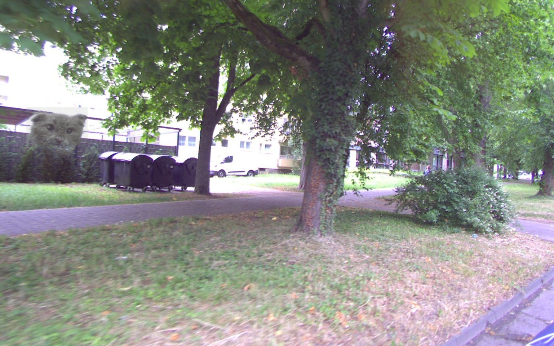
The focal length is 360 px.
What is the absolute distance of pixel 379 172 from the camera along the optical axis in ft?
157

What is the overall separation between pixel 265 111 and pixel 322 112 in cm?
487

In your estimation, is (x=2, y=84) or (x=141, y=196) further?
(x=2, y=84)

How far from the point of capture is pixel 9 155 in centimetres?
1344

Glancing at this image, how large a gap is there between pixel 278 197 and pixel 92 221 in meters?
7.95

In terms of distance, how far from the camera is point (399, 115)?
7890mm

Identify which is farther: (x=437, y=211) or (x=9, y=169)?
(x=9, y=169)

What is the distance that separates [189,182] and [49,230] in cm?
943

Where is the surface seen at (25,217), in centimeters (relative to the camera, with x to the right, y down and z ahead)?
(-500, 85, 679)

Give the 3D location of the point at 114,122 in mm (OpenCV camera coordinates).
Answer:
(-5693, -1713, 12135)

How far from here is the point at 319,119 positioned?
5539 millimetres

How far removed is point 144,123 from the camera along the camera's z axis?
44.4ft

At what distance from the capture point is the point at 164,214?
8.22m

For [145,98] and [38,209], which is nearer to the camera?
[38,209]

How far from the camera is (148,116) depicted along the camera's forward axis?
44.8ft

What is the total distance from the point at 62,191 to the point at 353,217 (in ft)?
30.0

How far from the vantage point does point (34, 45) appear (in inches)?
97.6

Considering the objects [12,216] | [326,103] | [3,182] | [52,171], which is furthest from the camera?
[52,171]

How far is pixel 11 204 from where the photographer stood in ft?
27.1

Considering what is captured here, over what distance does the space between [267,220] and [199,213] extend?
1.59 meters

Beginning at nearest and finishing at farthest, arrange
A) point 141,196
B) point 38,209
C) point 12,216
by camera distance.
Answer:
1. point 12,216
2. point 38,209
3. point 141,196

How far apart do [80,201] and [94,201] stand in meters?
0.32

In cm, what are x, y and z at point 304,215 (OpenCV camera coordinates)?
(44, 65, 576)
